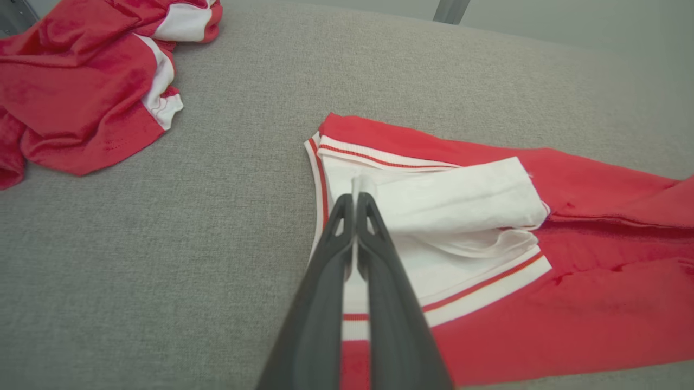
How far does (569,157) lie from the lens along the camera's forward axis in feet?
0.730

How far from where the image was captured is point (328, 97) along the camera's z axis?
0.239 m

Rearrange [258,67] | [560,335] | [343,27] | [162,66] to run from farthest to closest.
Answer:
[343,27] → [258,67] → [162,66] → [560,335]

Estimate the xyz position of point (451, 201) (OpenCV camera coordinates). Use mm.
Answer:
(66, 10, 167)

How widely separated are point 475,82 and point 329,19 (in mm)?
189

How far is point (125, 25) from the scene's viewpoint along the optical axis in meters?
0.201

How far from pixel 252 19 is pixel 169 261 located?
274mm

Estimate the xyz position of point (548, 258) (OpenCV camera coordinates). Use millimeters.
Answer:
(142, 51, 182)

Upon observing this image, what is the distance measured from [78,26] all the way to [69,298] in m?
0.196

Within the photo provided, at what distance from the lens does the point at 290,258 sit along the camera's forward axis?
0.167m

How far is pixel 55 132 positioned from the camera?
0.553 ft

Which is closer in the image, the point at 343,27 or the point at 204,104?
the point at 204,104

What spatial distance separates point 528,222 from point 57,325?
28.5cm

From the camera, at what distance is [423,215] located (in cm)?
16.2

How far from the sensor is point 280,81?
24.3 cm

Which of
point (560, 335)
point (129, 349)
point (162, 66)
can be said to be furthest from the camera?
point (162, 66)

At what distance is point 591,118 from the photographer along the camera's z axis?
28.1cm

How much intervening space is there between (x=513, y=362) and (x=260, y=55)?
31.9cm

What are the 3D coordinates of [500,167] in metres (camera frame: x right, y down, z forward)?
(0.105, -0.013, 0.179)

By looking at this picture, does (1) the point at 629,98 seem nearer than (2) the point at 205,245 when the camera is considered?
No

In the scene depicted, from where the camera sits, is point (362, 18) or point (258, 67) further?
point (362, 18)

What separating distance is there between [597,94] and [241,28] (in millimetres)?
430

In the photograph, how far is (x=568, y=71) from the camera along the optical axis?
1.109ft
